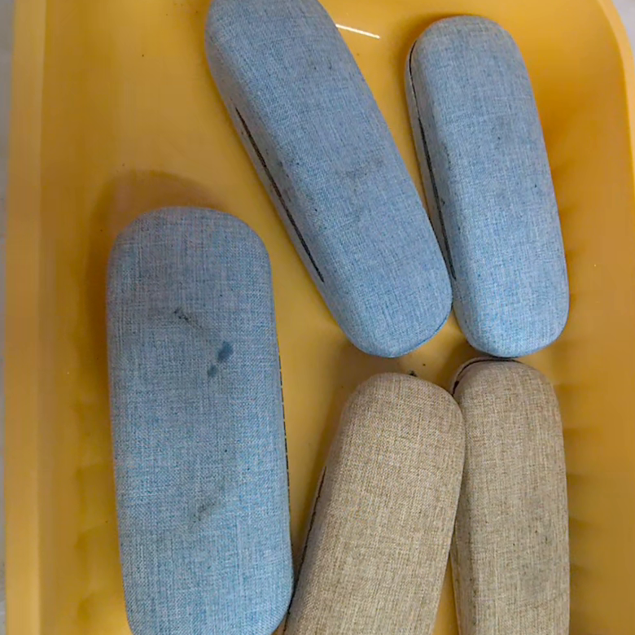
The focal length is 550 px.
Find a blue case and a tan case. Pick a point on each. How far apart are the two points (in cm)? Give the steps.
Blue case: at (191, 300), depth ≈ 19.5 cm
Tan case: at (370, 582), depth ≈ 21.4 cm
Difference in the image plane ≈ 11.9 cm
Depth difference = 21.4 − 19.5 = 1.9 cm
Distance = √(difference in the image plane² + depth difference²) = √(11.9² + 1.9²) = 12.1 cm
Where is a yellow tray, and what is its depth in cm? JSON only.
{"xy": [120, 131], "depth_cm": 22.3}
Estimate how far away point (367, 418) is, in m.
0.22
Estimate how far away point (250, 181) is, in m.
0.24
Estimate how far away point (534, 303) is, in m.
0.26
